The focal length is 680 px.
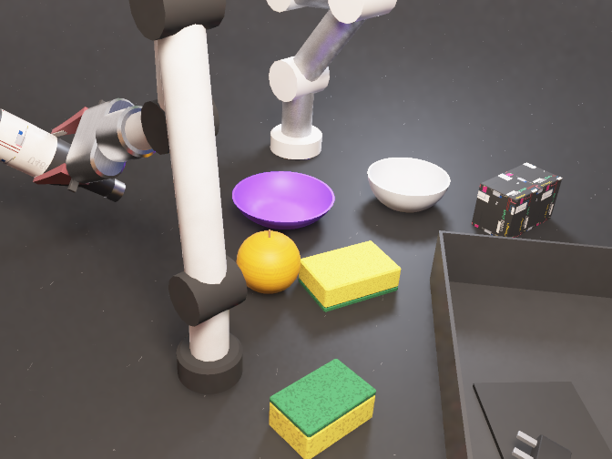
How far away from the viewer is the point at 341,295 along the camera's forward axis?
809 mm

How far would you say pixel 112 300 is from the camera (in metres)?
0.807

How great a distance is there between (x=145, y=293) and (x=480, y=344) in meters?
0.399

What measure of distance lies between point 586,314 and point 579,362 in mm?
93

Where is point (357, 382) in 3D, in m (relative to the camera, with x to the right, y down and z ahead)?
(0.050, 0.149, 0.663)

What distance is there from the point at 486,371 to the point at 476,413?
0.065 m

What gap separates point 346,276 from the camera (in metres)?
0.816

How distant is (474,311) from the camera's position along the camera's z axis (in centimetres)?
82.4

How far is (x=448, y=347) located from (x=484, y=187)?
341 mm

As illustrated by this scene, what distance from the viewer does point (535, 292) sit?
863mm

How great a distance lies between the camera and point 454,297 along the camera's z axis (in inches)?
33.31

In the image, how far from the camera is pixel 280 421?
0.637m

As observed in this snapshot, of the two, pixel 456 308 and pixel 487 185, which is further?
pixel 487 185

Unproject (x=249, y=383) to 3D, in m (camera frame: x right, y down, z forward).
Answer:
(-0.058, 0.161, 0.706)

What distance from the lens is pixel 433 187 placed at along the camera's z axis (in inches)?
41.33

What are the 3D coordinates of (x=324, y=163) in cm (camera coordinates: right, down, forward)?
(3.1, -11.1, 114.4)

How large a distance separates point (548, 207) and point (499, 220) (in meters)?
0.097

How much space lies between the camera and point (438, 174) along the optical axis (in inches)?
41.16

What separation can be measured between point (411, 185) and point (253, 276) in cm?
37.5

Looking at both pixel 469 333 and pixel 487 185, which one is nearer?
pixel 469 333
